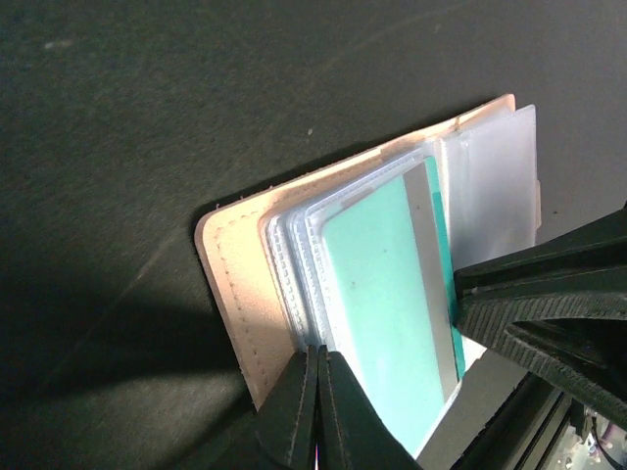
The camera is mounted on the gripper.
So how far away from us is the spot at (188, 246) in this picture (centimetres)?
7.6 cm
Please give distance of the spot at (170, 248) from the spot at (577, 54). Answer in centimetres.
28.8 cm
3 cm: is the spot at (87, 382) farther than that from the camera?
yes
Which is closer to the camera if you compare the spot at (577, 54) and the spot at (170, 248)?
the spot at (170, 248)
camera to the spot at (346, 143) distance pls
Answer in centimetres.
10.5 cm
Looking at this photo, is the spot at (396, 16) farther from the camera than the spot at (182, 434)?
yes
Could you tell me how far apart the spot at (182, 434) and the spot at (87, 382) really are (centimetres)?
2.4 cm
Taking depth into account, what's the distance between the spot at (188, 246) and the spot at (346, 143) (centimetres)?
5.2 cm
